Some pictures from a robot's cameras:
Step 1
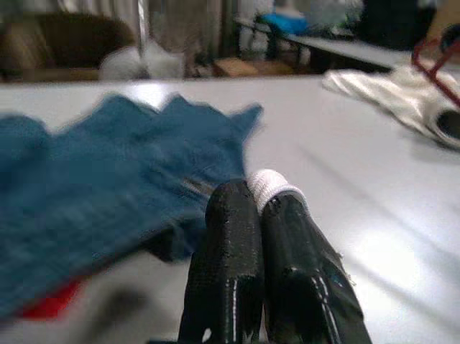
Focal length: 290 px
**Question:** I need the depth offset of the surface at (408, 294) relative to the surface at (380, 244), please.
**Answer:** -3.9 cm.

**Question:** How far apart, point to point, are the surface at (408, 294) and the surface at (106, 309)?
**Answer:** 20.3 cm.

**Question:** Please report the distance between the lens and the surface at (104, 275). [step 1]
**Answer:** 18.4 cm.

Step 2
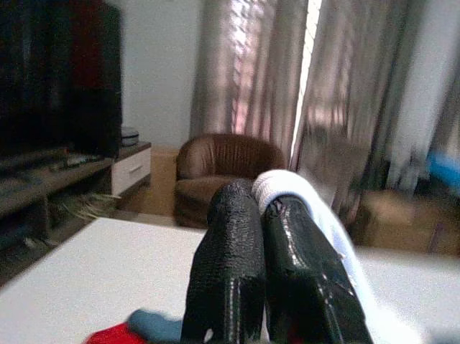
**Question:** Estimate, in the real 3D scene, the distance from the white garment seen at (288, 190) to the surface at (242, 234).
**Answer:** 2.8 cm.

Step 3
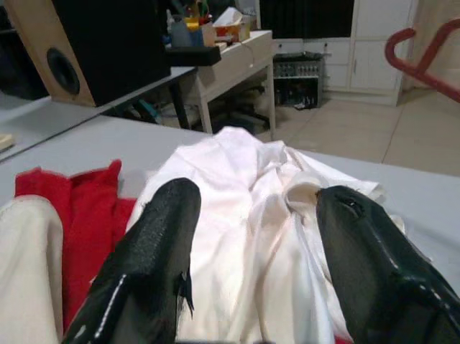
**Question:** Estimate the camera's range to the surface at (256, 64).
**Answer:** 118.8 cm.

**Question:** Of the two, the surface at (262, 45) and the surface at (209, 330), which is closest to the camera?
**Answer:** The surface at (209, 330).

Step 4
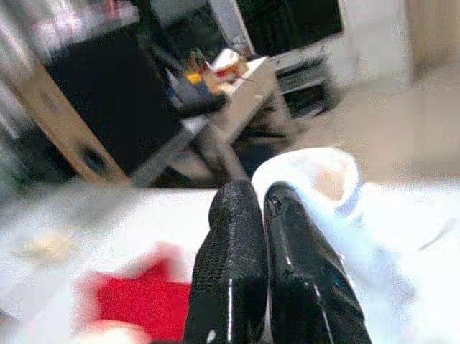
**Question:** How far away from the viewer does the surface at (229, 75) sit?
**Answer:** 114.6 cm.

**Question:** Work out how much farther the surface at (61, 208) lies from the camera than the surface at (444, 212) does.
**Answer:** 49.0 cm.

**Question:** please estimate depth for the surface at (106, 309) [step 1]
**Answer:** 17.1 cm.

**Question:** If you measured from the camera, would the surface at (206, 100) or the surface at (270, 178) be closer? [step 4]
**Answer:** The surface at (270, 178).

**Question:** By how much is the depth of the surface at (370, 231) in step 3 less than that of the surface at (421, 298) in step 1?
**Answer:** 13.6 cm.

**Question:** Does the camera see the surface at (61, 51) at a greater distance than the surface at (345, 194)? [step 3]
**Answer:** Yes.

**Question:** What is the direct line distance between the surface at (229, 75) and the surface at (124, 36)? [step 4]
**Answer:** 45.4 cm.

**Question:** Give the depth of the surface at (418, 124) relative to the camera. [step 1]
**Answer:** 49.2 cm.

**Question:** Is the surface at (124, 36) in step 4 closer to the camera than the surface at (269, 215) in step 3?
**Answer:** No.

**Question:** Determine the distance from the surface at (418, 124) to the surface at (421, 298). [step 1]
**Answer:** 37.8 cm.

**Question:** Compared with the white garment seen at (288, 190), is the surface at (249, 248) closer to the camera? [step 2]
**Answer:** Yes.

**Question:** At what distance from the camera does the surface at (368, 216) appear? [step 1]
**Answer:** 27.5 cm.

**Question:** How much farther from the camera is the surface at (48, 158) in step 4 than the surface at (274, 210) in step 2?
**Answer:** 78.8 cm.

